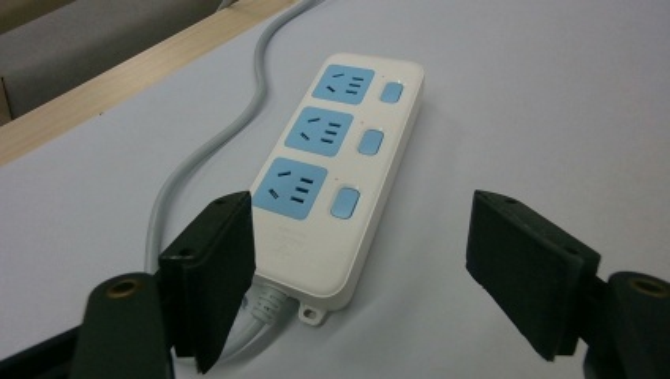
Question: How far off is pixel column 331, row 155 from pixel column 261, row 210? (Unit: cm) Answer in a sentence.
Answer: They're about 5.0 cm apart.

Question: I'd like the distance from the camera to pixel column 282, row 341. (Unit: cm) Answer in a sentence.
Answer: It's 17.5 cm away.

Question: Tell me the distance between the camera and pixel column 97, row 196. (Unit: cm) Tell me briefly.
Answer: 24.4 cm, roughly.

